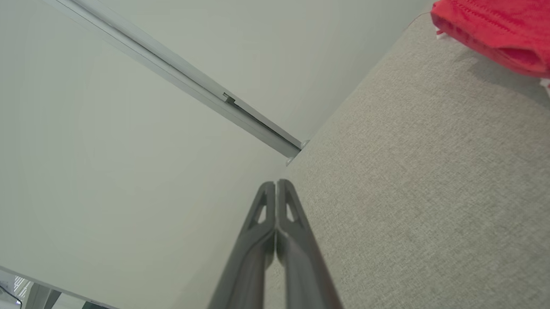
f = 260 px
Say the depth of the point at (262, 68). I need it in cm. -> It's roughly 66.8 centimetres from the lens.
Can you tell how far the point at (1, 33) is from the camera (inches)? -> Around 23.3 inches.
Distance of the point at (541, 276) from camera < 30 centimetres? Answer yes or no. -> yes
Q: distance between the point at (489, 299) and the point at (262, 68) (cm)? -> I get 63.1 centimetres.
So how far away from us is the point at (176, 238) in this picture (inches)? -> Depth: 34.9 inches.
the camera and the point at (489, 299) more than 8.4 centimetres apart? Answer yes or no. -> yes
